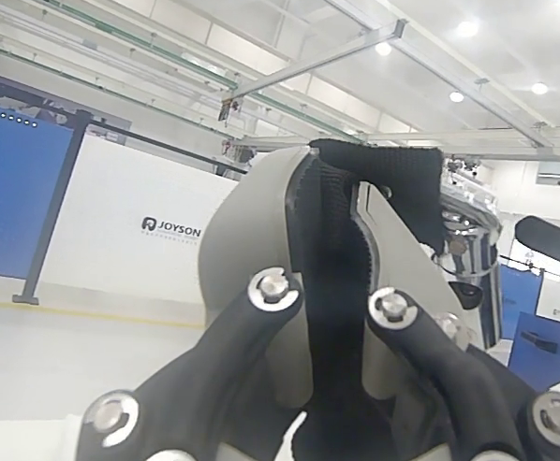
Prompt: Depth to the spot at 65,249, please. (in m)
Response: 2.942 meters

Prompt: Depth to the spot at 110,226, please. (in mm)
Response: 3011 millimeters

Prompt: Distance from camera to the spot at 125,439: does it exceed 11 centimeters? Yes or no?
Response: No

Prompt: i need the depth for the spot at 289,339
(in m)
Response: 0.097 meters

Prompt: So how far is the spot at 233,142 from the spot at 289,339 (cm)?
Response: 696.0 centimeters

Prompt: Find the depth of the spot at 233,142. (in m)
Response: 6.886 meters

